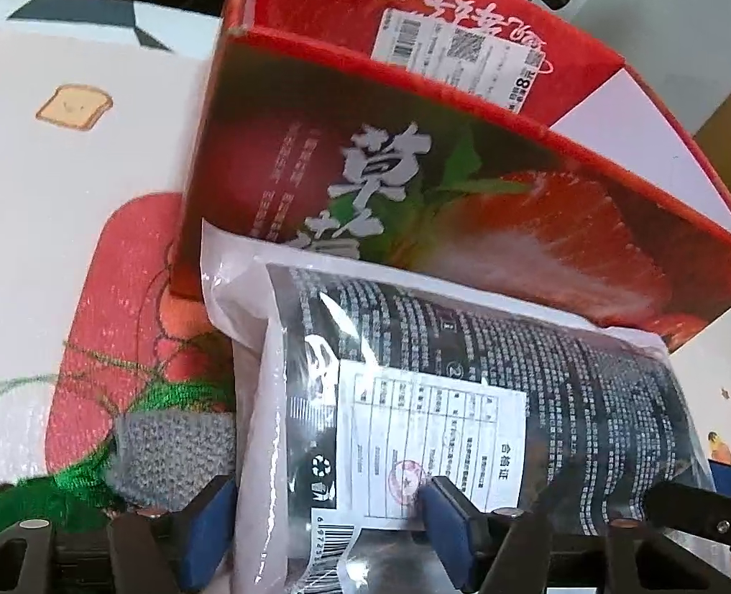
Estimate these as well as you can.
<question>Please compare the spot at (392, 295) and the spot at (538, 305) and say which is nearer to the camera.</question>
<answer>the spot at (392, 295)</answer>
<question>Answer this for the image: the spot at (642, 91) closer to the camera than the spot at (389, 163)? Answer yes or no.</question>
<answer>no</answer>
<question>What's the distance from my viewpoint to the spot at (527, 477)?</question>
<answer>16 cm</answer>
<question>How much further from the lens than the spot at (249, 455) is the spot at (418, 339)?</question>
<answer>3 cm</answer>
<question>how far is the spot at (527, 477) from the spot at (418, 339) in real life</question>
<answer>6 cm</answer>
